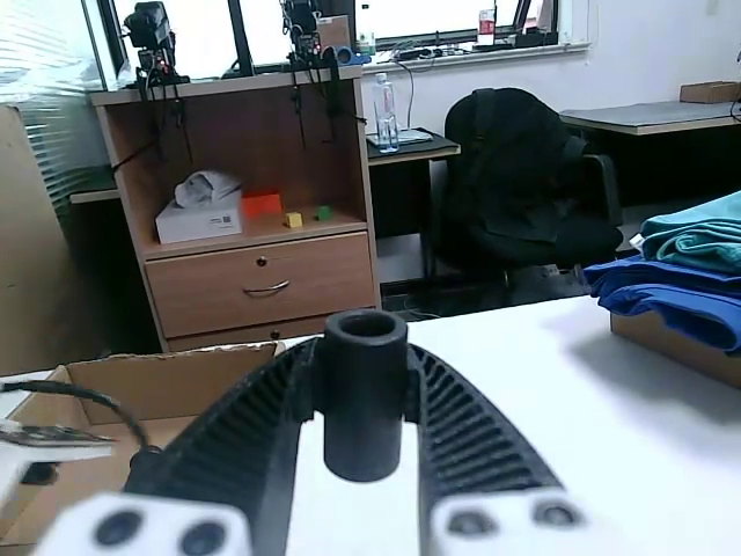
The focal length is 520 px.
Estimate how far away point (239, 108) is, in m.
1.091
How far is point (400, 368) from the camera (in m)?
0.123
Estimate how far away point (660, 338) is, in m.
0.347
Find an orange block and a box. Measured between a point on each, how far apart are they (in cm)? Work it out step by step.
Orange block: pixel (256, 203), depth ≈ 110.6 cm
Box: pixel (212, 220), depth ≈ 100.5 cm
Difference in the image plane ≈ 7.8 cm
Depth difference = 110.6 - 100.5 = 10.1 cm
Total distance = sqrt(difference in the image plane^2 + depth difference^2) = sqrt(7.8^2 + 10.1^2) = 12.8 cm
